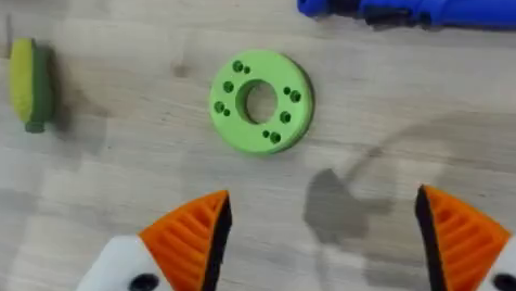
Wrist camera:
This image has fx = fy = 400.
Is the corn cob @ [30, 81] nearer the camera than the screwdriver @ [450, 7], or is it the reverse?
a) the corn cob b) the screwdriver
b
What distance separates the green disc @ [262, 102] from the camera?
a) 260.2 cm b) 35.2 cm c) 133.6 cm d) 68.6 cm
b
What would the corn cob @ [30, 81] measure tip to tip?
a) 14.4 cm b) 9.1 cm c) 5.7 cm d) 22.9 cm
b
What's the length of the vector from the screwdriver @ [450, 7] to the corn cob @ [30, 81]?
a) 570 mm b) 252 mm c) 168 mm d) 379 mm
d
